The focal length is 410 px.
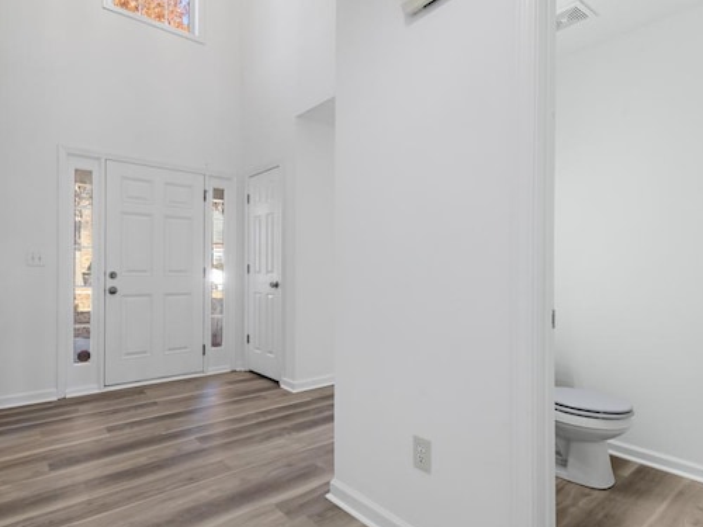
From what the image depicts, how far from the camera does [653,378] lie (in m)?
2.50

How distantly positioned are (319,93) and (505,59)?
235 cm

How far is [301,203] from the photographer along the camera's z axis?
366 centimetres

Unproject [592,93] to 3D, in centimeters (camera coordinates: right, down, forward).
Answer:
(149, -106, 277)

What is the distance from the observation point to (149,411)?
2.97 metres

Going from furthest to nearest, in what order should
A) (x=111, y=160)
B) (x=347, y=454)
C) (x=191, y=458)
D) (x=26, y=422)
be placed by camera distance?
(x=111, y=160) > (x=26, y=422) > (x=191, y=458) > (x=347, y=454)

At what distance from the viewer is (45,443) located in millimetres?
2362

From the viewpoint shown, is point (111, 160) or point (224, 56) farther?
point (224, 56)

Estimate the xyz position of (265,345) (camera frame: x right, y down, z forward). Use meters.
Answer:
(-0.85, 0.80, 3.97)

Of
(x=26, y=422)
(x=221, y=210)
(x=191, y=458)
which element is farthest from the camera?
(x=221, y=210)

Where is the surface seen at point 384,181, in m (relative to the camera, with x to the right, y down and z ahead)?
(0.13, -0.33, 1.72)

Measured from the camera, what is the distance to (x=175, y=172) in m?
3.91

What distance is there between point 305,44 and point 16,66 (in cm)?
234

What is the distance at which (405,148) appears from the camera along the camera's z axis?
1.64 metres

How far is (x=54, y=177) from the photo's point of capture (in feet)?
10.7

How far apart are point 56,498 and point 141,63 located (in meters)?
3.58

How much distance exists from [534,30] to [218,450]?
2.45 m

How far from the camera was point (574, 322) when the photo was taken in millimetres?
2813

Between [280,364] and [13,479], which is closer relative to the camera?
[13,479]

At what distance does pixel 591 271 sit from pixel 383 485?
1933 mm

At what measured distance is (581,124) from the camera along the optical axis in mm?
2827

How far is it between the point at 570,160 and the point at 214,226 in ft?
10.3

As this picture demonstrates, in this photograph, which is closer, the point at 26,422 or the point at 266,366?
the point at 26,422
